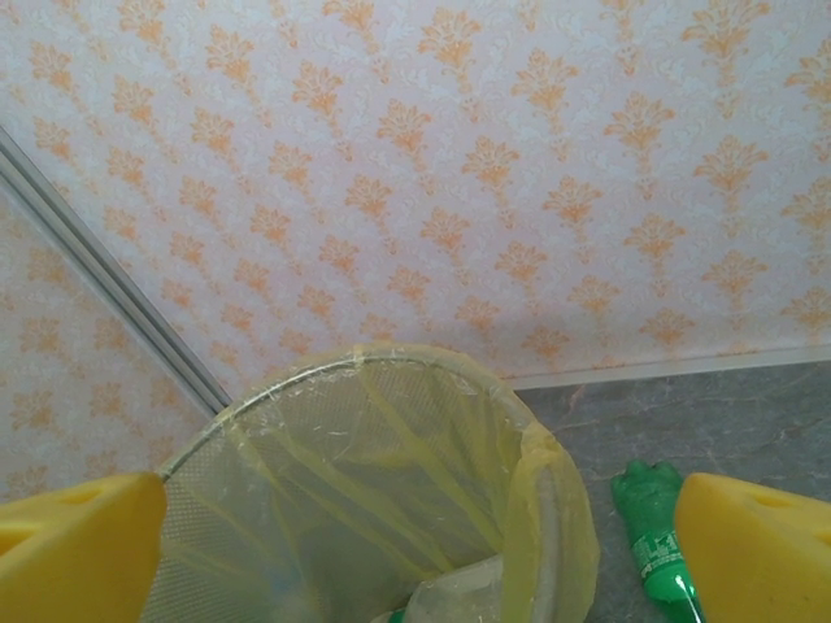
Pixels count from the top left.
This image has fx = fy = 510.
Query: To reach the green bottle seen at x=644, y=492, does the bin seen at x=384, y=466 need to go left or right, judging by the image?
Result: right
Query: After the gripper moves 100 mm in its pointing direction, are the fingertips beyond the point level with the bin seen at x=384, y=466? Answer yes or no.
Result: no
